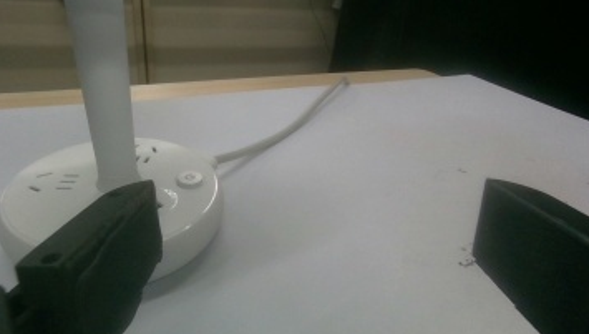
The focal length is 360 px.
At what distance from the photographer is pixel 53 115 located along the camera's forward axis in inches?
12.58

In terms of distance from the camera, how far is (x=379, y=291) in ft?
0.66

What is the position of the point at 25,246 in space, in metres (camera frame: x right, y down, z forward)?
(-0.122, 0.036, 0.156)

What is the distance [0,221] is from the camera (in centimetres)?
16.5

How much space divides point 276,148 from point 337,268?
0.470 ft

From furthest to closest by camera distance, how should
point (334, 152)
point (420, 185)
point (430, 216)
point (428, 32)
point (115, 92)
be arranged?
1. point (428, 32)
2. point (334, 152)
3. point (420, 185)
4. point (430, 216)
5. point (115, 92)

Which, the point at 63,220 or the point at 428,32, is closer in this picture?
the point at 63,220

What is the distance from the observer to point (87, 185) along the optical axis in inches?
7.75

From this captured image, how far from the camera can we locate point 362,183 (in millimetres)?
296

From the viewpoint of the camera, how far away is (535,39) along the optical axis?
0.85 m

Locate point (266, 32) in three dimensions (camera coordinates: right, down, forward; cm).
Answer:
(-12.3, -58.2, 156.1)

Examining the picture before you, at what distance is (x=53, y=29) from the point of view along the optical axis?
112.6 cm

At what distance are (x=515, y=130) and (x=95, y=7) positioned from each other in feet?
1.53

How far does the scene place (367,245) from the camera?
0.23 metres

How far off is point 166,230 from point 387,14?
4.510 ft

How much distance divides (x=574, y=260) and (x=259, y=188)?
0.22m

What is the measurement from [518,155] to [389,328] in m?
0.30

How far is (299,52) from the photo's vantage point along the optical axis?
67.04 inches

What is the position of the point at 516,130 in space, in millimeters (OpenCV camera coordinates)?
(273, -45, 450)

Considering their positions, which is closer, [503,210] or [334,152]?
[503,210]

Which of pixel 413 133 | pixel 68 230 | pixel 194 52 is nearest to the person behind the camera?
pixel 68 230

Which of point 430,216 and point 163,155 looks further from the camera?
point 430,216

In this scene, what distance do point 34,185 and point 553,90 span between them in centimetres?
97.8
